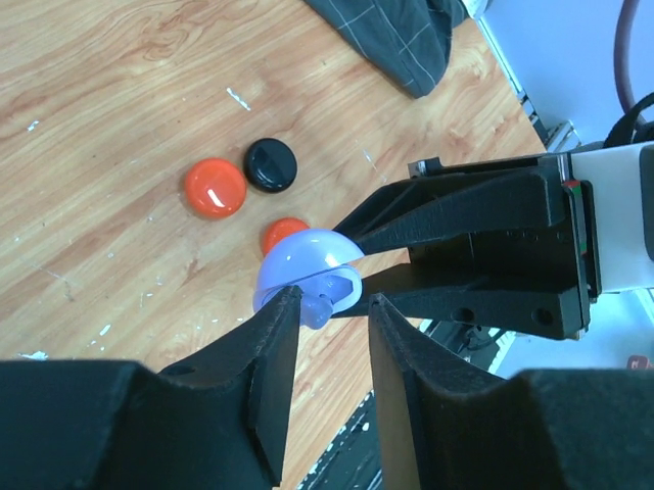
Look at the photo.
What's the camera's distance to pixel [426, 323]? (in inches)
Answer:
Maybe 17.5 in.
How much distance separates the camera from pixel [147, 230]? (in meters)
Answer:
About 0.307 m.
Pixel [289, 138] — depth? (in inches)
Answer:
Looks like 14.9 in.
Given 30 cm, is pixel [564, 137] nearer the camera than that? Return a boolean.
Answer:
False
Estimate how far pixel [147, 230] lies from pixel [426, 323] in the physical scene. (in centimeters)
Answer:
Just about 29.9 cm.
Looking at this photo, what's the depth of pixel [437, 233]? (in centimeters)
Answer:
The camera is 17.1 cm from pixel [437, 233].
